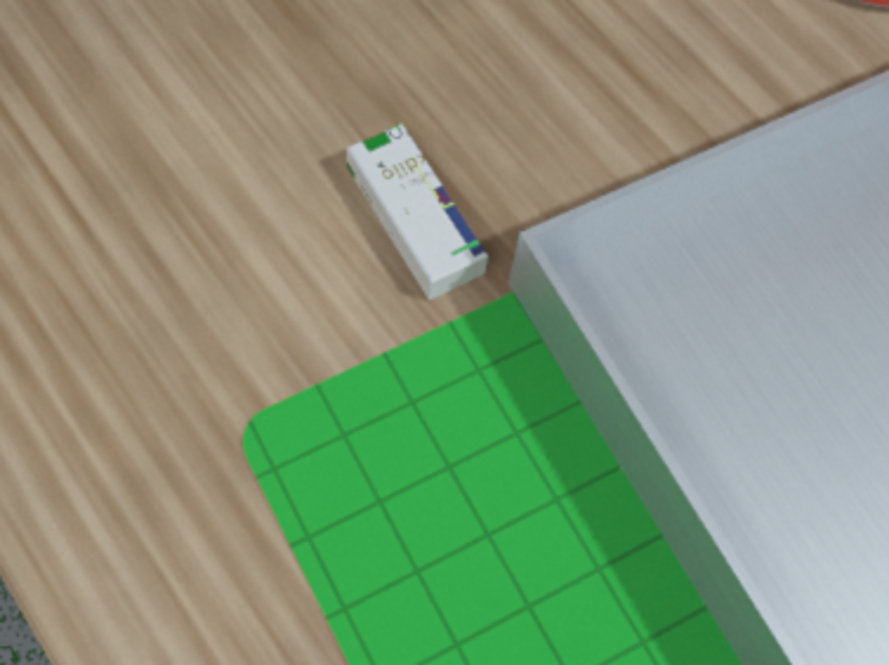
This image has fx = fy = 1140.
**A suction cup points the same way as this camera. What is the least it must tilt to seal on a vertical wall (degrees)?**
64

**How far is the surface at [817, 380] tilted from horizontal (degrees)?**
0

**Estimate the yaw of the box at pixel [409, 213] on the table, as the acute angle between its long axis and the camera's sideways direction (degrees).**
60

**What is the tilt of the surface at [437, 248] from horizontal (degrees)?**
0

